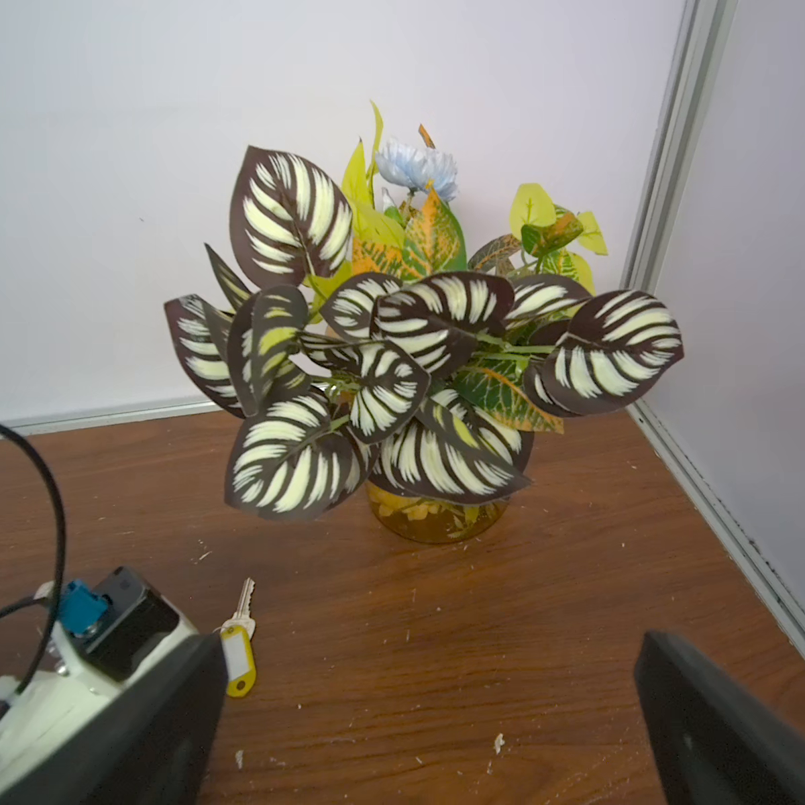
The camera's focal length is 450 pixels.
### Is the gap between the fingertips and the potted plant smaller than 49 millimetres? Yes or no?
No.

### Along the gripper's forward direction, how far do the fingertips have left to the amber vase, in mm? No need to be exact. Leave out the unit.
246

